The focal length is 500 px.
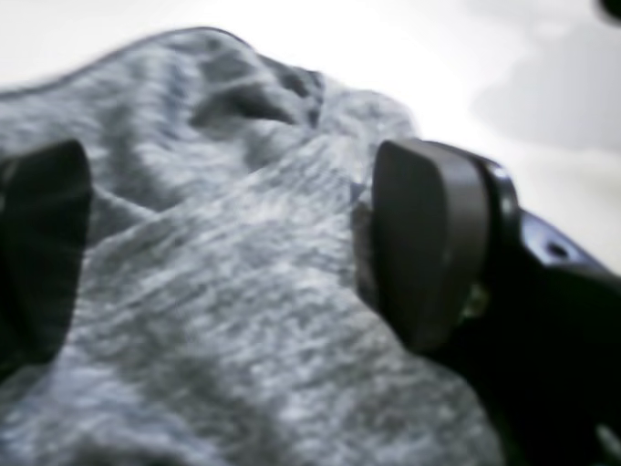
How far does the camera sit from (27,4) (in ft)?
0.64

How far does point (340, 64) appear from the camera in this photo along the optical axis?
197 mm

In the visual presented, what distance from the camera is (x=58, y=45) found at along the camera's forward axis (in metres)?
0.18

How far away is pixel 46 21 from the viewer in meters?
0.19

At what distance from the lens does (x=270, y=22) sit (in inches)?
8.22

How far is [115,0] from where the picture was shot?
204 mm

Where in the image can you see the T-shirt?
(214,315)

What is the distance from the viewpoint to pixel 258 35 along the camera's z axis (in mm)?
202
